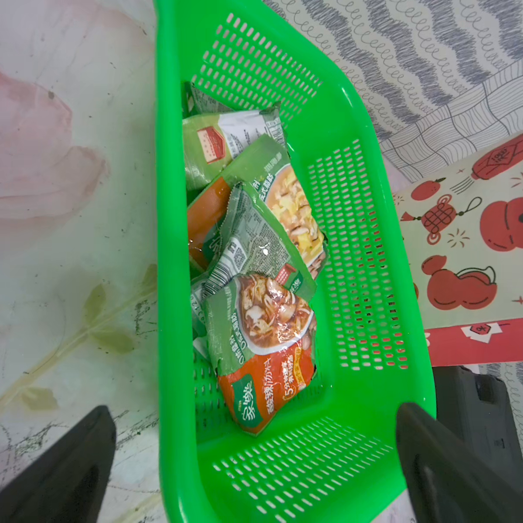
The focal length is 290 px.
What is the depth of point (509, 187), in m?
0.299
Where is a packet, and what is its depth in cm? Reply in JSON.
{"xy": [259, 320], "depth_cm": 22.4}
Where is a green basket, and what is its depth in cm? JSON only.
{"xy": [317, 469], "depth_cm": 20.8}
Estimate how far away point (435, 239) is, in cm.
33.8
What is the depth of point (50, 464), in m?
0.070
